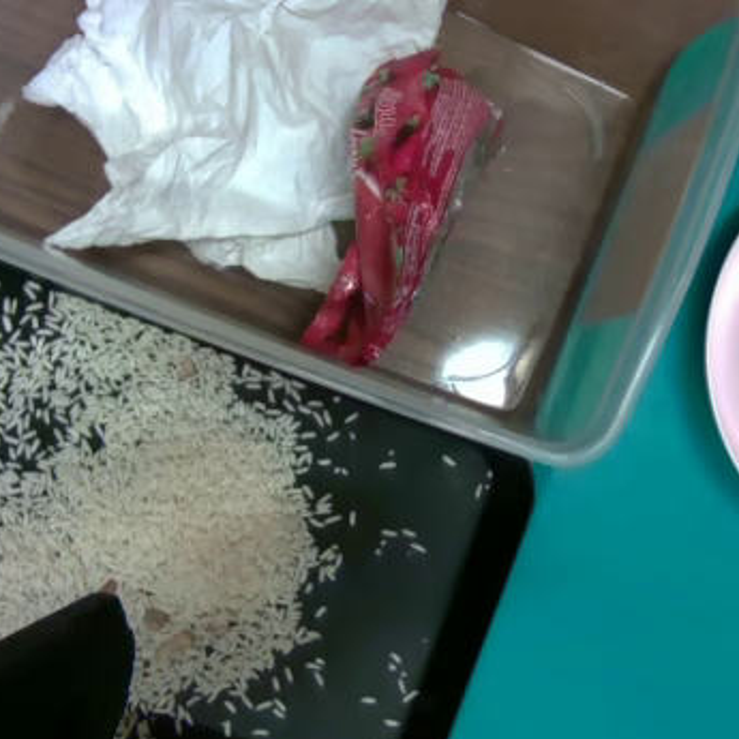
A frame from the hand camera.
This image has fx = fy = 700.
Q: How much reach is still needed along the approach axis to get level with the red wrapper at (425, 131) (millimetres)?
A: about 207 millimetres
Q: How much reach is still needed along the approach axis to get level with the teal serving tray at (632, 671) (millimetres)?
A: about 154 millimetres
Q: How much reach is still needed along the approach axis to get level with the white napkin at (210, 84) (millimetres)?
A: about 212 millimetres
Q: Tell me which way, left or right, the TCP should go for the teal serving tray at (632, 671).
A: right
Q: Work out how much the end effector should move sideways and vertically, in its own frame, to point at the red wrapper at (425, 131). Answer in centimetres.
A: left 1.6 centimetres, up 4.3 centimetres
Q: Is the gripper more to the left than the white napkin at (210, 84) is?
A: no
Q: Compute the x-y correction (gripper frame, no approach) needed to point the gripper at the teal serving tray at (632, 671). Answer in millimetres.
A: right 75 millimetres, down 180 millimetres
